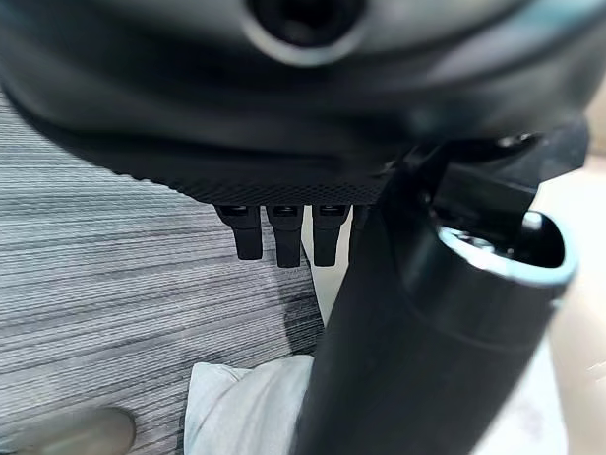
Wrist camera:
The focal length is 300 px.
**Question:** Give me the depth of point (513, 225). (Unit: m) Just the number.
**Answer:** 0.055

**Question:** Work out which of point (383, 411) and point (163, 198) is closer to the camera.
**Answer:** point (383, 411)

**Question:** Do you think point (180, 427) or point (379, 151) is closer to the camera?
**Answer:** point (379, 151)

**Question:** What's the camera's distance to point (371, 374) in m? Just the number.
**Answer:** 0.061

